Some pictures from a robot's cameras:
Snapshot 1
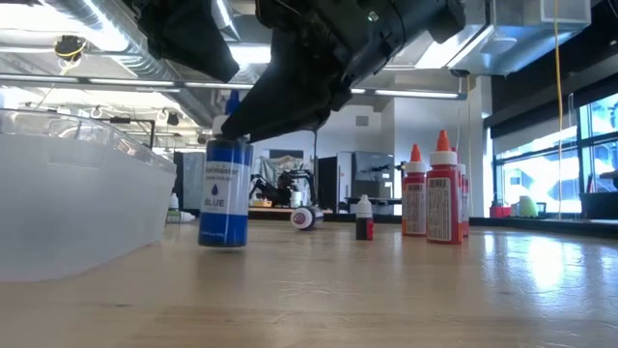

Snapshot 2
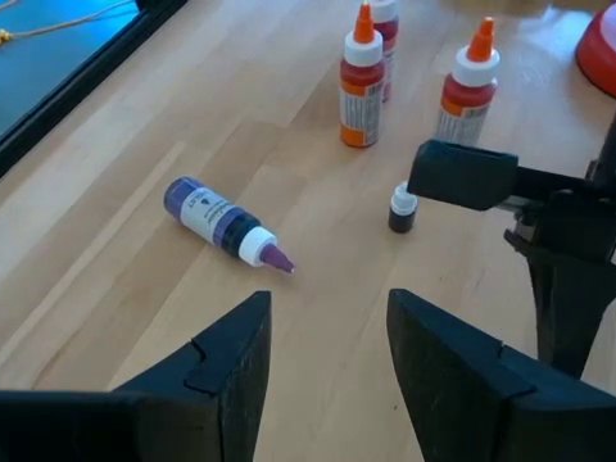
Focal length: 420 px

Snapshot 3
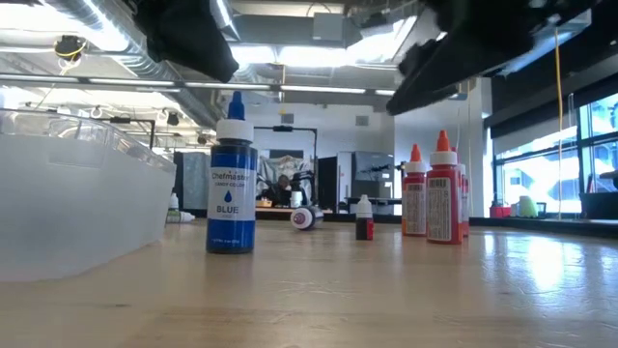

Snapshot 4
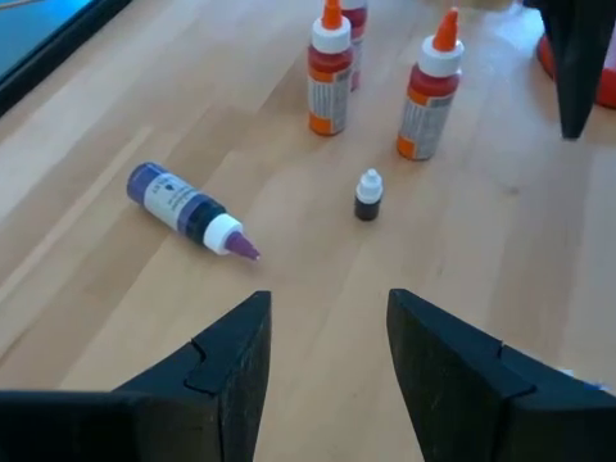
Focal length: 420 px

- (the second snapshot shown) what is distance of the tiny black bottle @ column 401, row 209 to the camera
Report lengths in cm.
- ~30.2 cm
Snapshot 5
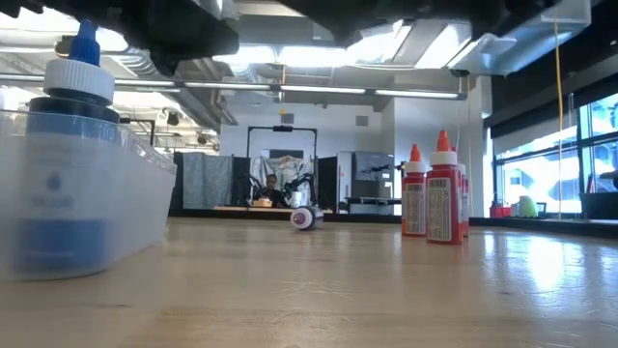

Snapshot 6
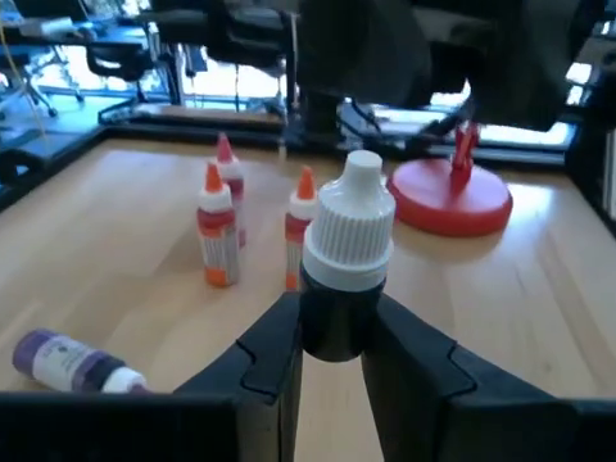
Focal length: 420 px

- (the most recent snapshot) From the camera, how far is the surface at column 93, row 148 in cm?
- ~65.0 cm
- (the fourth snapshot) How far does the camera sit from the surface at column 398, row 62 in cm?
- ~43.1 cm
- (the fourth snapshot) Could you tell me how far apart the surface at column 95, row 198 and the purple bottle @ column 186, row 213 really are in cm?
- ~10.7 cm
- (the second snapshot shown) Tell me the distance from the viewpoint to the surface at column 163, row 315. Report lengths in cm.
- ~30.0 cm
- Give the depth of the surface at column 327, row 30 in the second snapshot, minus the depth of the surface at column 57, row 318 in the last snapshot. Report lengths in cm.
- 14.2 cm
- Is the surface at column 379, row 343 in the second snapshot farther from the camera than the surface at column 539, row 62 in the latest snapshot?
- yes
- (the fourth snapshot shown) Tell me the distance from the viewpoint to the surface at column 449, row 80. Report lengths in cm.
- ~29.4 cm
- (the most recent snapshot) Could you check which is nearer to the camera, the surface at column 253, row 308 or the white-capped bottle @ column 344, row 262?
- the white-capped bottle @ column 344, row 262
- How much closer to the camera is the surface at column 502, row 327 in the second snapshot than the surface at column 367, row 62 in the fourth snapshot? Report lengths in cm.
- 15.2 cm
